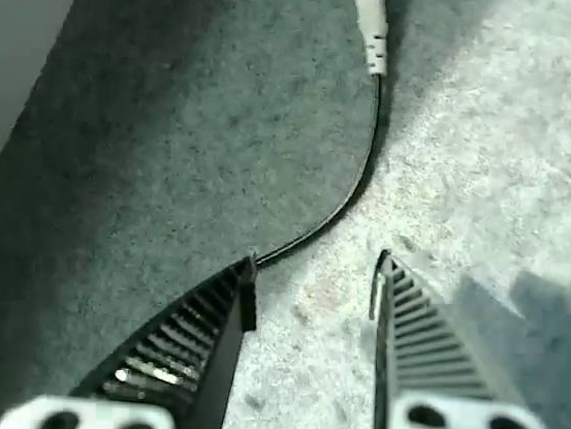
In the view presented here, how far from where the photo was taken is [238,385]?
0.731 ft

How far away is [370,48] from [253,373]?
15.4 cm

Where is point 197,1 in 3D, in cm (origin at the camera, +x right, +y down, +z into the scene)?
(-4.5, -10.9, 23.7)

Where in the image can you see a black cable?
[355,189]

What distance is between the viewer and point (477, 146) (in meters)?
0.182

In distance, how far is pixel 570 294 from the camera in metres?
0.168

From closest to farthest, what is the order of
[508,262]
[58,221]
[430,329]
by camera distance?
[430,329] → [508,262] → [58,221]

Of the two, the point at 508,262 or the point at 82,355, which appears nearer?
the point at 508,262

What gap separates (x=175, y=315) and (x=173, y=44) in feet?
0.596

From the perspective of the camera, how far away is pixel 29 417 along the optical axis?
0.240ft

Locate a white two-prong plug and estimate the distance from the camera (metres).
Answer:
(370, 9), 0.186 metres

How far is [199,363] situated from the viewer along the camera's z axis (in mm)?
92

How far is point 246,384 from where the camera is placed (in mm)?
221

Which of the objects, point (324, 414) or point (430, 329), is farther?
point (324, 414)

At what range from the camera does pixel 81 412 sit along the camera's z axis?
2.93 inches

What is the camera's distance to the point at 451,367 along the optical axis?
89 mm

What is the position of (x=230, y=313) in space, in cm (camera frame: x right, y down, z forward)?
(-1.3, 2.3, 10.9)

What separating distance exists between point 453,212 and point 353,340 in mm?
67

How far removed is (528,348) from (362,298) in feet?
0.205
